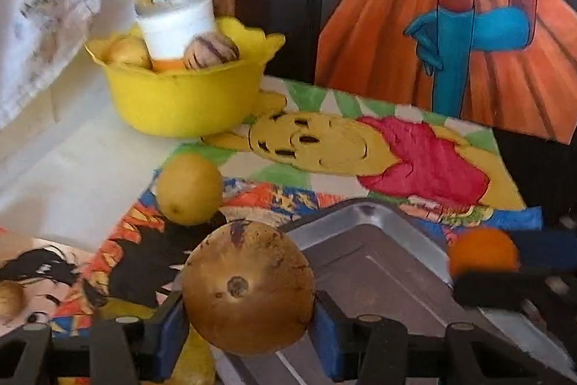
how wide the yellow fruit at 188,186 is?
5 cm
Can I get the width of the brown fruit at 245,279?
5 cm
how far away is the yellow bowl at 179,101 from the camera in this shot
41 cm
